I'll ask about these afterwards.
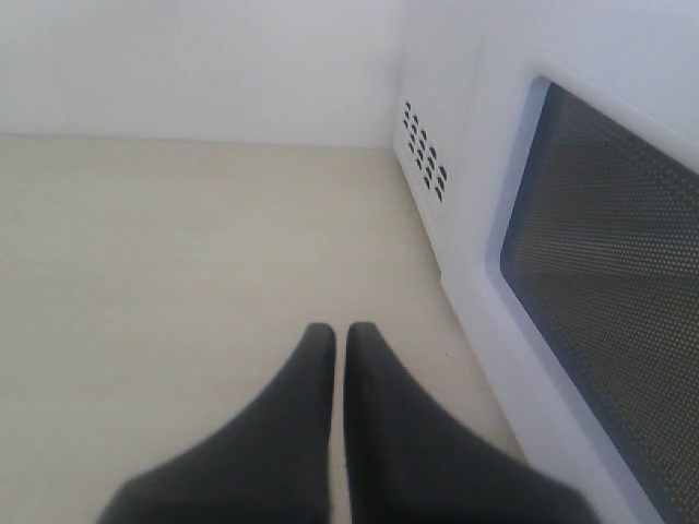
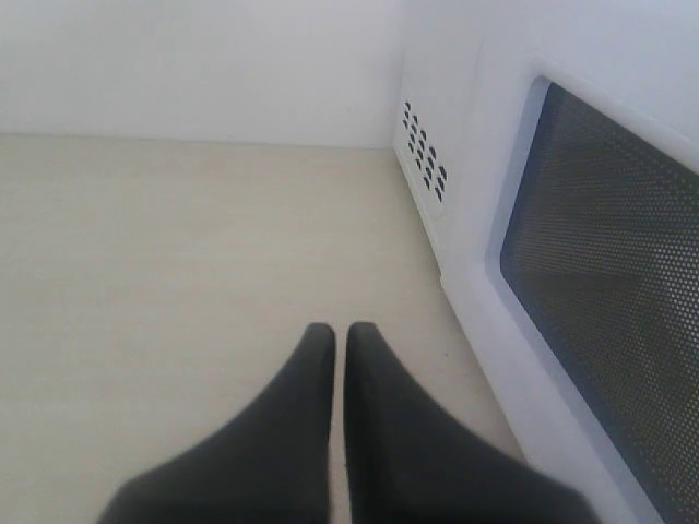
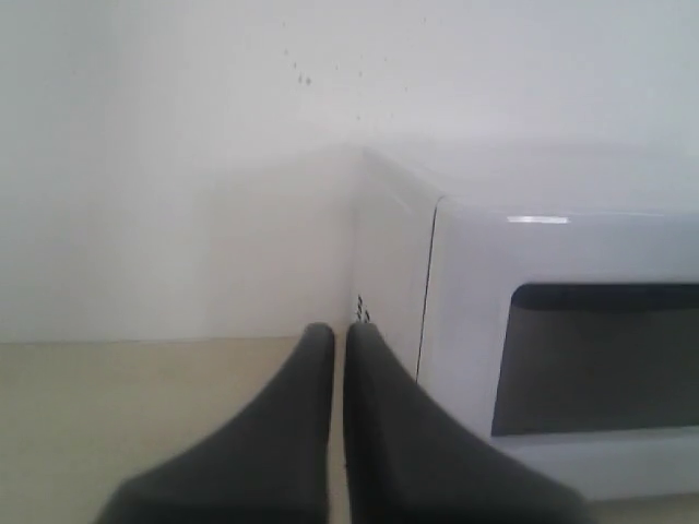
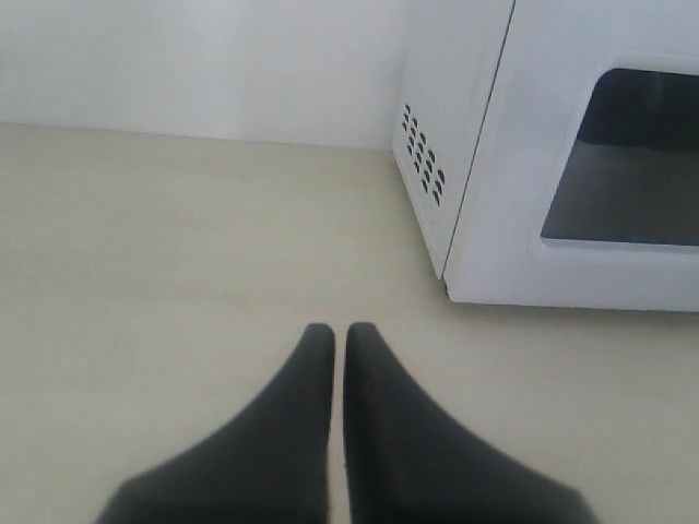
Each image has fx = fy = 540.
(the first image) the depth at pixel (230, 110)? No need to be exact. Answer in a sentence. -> The range from the camera to pixel (230, 110) is 62 centimetres.
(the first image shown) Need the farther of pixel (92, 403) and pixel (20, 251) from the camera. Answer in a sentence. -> From the camera's viewpoint, the farther of pixel (92, 403) and pixel (20, 251) is pixel (20, 251).
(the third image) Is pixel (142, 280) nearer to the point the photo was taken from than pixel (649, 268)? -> no
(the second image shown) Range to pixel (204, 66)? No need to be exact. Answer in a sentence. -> The distance from the camera to pixel (204, 66) comes out to 59 centimetres.
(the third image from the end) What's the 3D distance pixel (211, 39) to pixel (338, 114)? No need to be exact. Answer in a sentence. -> The 3D distance between pixel (211, 39) and pixel (338, 114) comes to 16 centimetres.
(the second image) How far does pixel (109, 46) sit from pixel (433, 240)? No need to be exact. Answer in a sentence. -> The actual distance between pixel (433, 240) and pixel (109, 46) is close to 39 centimetres.
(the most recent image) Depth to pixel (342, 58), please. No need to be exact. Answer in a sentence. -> Along the camera's viewing axis, pixel (342, 58) is 59 centimetres out.
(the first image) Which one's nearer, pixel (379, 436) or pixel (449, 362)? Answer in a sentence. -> Checking pixel (379, 436) against pixel (449, 362), the one with less depth is pixel (379, 436).
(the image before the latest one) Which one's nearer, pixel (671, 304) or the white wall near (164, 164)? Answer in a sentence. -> Comparing how far pixel (671, 304) and the white wall near (164, 164) are from the camera, the nearer is pixel (671, 304).
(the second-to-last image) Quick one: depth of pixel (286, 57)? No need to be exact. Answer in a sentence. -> From where the picture was taken, pixel (286, 57) is about 57 centimetres away.
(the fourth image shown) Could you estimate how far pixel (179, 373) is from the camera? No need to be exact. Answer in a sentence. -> Along the camera's viewing axis, pixel (179, 373) is 35 centimetres out.
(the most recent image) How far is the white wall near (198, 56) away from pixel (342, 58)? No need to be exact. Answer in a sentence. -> The estimated distance from pixel (342, 58) to the white wall near (198, 56) is 16 centimetres.
